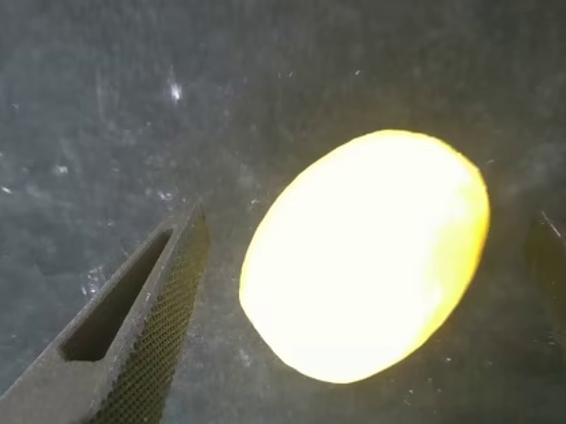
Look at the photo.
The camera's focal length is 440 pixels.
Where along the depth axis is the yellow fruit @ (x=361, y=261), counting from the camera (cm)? Approx. 12 cm.
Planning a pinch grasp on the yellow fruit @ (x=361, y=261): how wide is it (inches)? Approx. 3 in.
